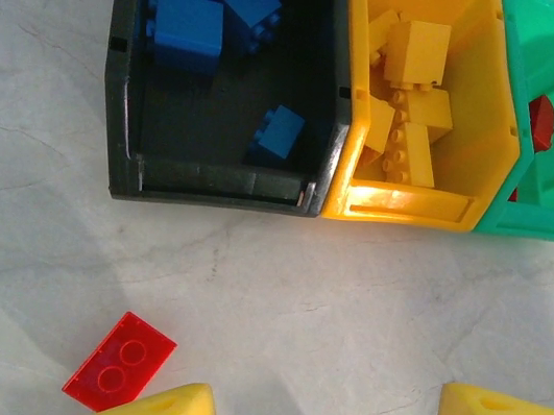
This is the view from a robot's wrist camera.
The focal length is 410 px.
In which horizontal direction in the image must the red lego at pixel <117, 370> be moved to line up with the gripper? right
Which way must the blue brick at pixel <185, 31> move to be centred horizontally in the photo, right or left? right
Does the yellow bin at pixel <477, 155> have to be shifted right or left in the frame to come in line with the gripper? left
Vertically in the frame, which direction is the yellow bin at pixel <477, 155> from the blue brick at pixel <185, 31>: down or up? down
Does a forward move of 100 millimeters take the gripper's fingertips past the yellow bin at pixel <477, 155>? No
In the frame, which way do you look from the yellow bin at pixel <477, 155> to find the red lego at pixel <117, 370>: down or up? down
